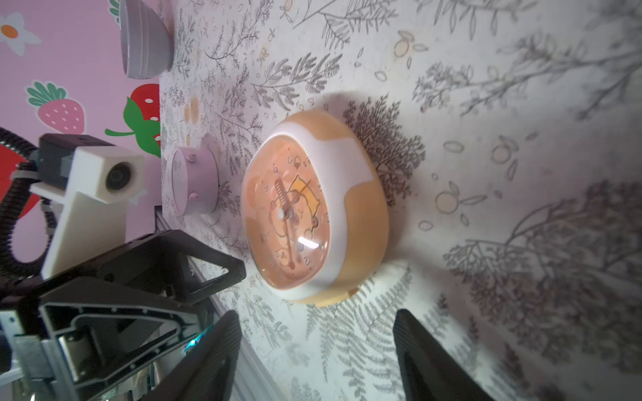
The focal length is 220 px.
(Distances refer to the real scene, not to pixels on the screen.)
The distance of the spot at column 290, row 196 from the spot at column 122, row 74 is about sixty-two centimetres.
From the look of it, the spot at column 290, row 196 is eleven centimetres from the camera.
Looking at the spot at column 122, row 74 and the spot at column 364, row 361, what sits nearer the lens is the spot at column 364, row 361.
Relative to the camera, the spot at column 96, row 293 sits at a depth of twelve centimetres.
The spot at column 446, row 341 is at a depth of ten centimetres.
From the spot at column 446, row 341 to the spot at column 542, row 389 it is three centimetres.
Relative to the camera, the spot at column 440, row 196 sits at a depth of ten centimetres.
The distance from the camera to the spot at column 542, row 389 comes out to eight centimetres.
